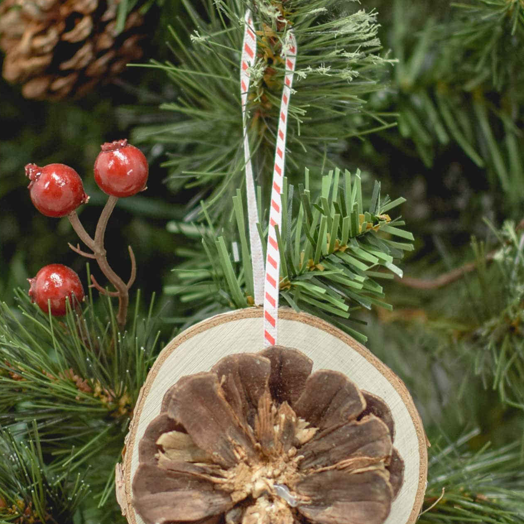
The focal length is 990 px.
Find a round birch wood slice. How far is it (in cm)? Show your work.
Position in the image: (323, 356)
Edge pixels: (134, 416), (420, 422)
Apparent size = √((420 - 134)² + (422 - 416)²) = 286 px
Real size ≈ 7.6 cm
Depth = focal length · real size / apparent size = 990 · 7.6 / 286 = 26.3 cm
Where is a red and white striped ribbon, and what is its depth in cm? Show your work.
Position in the image: (271, 267)
Edge pixels: (247, 14), (268, 342)
Apparent size = √((268 - 247)² + (342 - 14)²) = 329 px
Real size ≈ 8.7 cm
Depth = focal length · real size / apparent size = 990 · 8.7 / 329 = 26.2 cm
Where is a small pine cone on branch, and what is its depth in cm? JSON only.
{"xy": [66, 28], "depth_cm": 33.9}
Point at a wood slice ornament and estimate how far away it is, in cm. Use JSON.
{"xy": [272, 444], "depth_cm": 24.8}
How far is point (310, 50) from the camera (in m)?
0.275
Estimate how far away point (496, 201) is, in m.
0.364
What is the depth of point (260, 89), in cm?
27.6
